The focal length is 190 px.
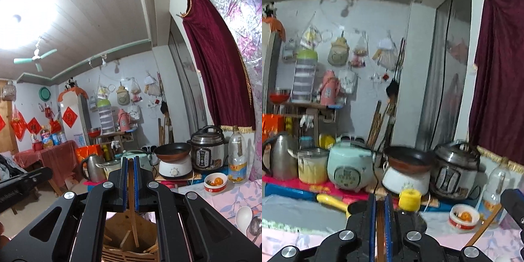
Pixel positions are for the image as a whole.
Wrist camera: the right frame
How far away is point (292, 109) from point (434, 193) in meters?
1.756

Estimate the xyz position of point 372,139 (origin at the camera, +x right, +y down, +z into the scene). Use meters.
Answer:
(-0.252, 0.105, 2.312)

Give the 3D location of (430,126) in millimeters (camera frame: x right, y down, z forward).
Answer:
(465, -60, 2246)

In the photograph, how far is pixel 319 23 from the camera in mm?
1972

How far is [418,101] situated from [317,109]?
3.794 feet

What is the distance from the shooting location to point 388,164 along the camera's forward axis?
0.842 meters

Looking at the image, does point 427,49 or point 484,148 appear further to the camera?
point 427,49

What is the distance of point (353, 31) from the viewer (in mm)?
2063

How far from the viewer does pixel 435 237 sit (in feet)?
1.669

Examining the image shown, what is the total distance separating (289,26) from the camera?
190.6 cm

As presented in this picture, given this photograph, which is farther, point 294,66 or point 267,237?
point 294,66

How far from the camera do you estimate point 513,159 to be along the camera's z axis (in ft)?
2.219

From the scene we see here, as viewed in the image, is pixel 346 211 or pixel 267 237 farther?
pixel 346 211

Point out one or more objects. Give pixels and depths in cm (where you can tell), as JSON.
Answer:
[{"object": "kettle", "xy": [280, 158], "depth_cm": 75.6}, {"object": "wooden chopstick", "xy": [379, 249]}, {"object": "pale green rice cooker", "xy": [348, 168], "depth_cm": 74.7}]

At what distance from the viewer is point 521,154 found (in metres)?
0.561

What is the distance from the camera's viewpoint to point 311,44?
2004mm

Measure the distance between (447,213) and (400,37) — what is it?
82.48 inches

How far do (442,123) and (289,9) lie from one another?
259.7 centimetres
